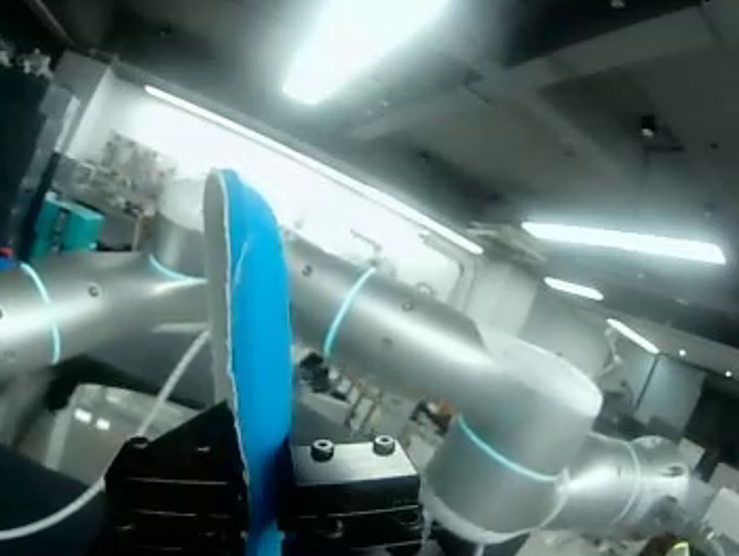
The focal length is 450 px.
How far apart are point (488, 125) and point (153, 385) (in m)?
3.887

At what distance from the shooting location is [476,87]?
3352 mm

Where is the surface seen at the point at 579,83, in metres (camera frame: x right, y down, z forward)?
(1.606, -1.321, 2.781)

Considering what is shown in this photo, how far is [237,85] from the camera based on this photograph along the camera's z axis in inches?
204.21

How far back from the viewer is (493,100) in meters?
3.576

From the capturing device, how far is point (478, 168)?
5.148 meters

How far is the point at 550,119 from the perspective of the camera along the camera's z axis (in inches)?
131.90

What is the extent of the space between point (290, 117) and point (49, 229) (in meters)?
4.310

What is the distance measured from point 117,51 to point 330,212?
3673 millimetres

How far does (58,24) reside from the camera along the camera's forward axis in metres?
3.828

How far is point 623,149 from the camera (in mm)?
3274

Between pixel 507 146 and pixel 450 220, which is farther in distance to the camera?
pixel 450 220

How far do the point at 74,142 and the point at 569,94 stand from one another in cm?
583.6

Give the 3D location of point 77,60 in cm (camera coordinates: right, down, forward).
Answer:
(-394.4, -305.3, 469.1)

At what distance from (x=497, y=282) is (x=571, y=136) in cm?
313.1

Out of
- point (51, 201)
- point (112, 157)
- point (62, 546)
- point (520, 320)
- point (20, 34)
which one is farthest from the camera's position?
point (520, 320)

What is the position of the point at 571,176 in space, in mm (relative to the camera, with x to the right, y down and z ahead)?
(2164, -982, 4279)

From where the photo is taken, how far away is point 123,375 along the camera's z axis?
1.144 m

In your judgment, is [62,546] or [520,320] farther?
[520,320]

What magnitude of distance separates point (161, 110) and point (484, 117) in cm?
416.3

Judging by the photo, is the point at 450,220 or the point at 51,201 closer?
the point at 51,201

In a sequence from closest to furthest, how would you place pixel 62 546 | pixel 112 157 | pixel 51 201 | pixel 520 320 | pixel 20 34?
pixel 62 546 < pixel 51 201 < pixel 20 34 < pixel 112 157 < pixel 520 320

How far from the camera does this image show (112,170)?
202.78 inches
